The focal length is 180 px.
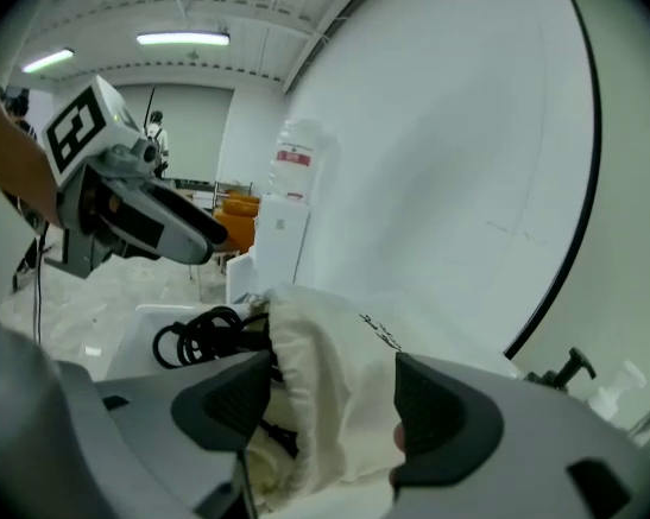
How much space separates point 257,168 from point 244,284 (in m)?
3.169

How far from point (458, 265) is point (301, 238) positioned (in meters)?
0.946

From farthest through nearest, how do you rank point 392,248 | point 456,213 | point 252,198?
1. point 252,198
2. point 392,248
3. point 456,213

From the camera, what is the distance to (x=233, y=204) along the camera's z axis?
159.6 cm

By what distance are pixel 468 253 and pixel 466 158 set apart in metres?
0.210

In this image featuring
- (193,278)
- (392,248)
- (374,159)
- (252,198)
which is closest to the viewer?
(392,248)

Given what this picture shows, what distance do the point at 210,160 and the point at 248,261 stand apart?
335.3 cm

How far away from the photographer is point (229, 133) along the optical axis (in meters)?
2.992

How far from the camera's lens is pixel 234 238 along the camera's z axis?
161.5 centimetres

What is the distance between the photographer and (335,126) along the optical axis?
2.973 feet

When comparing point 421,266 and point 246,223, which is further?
point 246,223

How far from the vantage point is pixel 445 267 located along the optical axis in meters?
0.347

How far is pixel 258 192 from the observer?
3.703 m

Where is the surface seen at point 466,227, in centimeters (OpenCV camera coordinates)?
(28.8, -6.8, 30.9)

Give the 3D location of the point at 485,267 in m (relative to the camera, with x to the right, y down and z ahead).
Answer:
(0.300, 0.013, 0.269)

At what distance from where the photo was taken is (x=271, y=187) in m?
1.048

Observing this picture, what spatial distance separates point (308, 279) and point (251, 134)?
144.68 inches

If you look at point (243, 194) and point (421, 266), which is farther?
point (243, 194)

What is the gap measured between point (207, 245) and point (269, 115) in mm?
4303

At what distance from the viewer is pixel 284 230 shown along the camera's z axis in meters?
1.091

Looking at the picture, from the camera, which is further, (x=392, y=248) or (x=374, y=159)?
(x=374, y=159)

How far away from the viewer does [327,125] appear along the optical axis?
1021 mm

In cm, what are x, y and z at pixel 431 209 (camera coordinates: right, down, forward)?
(25.4, -12.1, 38.5)
